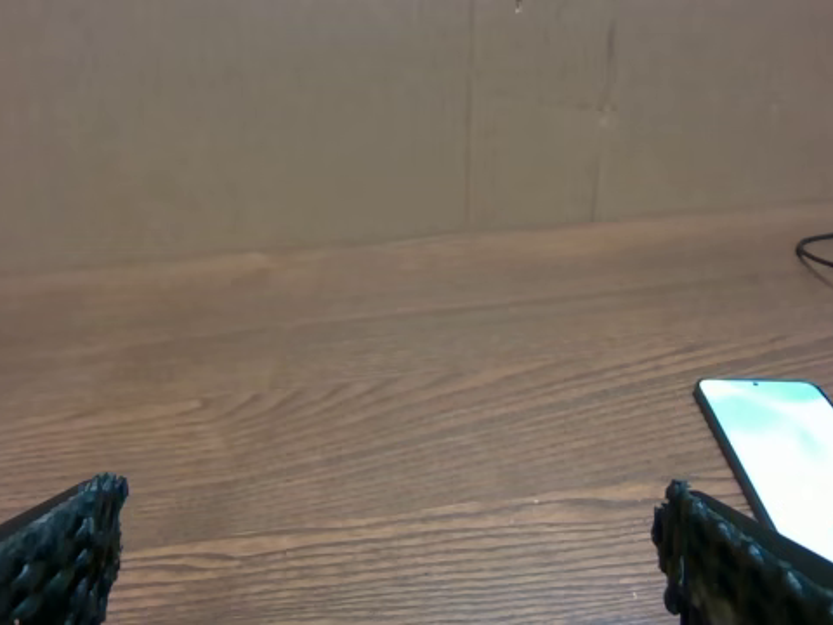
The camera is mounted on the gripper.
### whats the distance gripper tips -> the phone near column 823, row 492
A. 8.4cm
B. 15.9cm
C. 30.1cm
C.

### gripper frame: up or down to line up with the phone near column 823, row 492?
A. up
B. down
B.

